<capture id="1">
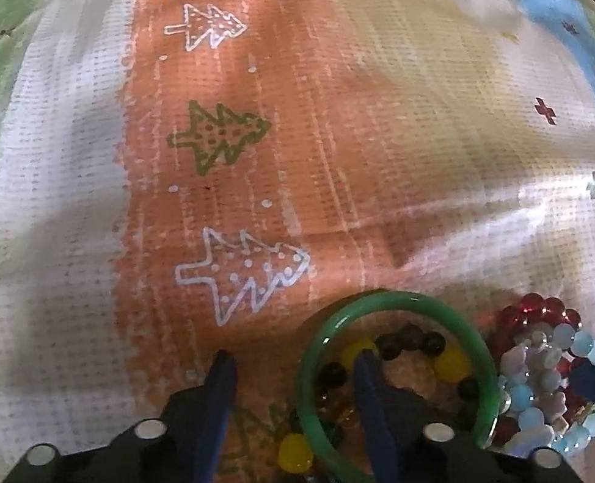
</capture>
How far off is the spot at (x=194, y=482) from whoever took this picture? about 6.1 cm
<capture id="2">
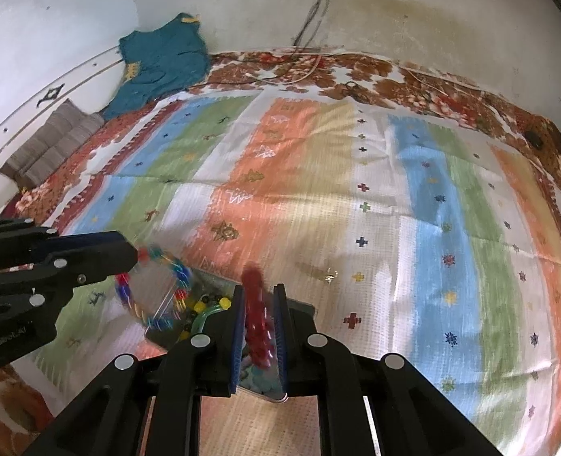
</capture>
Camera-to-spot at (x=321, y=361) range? about 7.0 cm
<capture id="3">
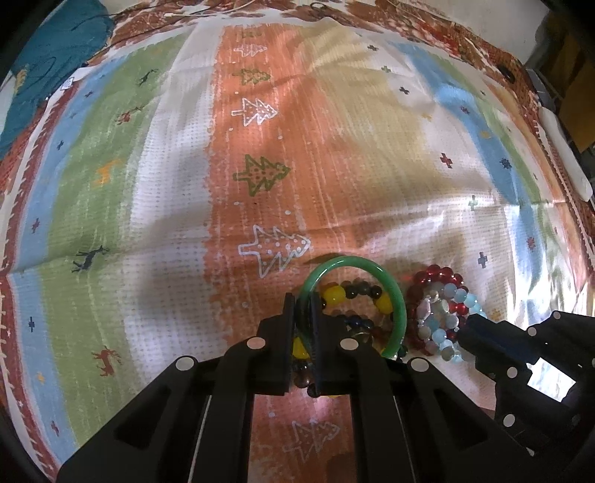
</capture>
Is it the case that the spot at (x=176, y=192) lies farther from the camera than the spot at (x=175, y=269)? yep
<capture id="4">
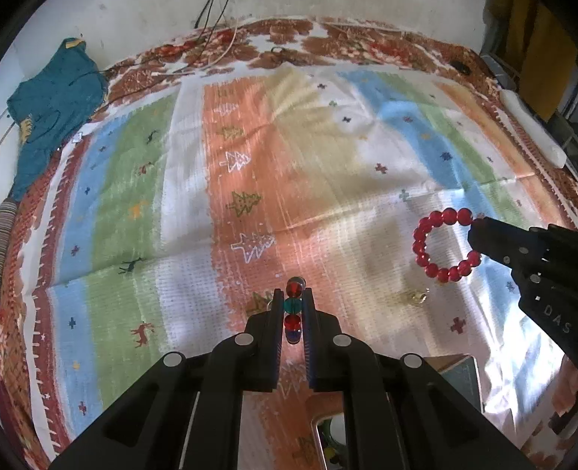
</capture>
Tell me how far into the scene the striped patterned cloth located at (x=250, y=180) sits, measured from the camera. about 27.7 cm
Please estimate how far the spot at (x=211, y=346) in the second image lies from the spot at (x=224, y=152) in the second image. about 44.7 cm
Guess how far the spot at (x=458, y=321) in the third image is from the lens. about 13.5 cm
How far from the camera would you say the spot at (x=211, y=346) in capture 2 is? about 7.1 cm
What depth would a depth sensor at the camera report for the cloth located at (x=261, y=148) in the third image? about 16.9 cm
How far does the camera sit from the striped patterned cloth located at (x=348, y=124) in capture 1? about 15.4 cm
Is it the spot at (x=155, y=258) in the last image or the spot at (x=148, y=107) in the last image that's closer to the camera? the spot at (x=155, y=258) in the last image
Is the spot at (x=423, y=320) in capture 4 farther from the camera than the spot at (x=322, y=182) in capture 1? yep
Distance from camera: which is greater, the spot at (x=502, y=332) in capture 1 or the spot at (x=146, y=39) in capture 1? the spot at (x=146, y=39) in capture 1
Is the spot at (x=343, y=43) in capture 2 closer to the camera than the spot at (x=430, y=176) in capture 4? nope
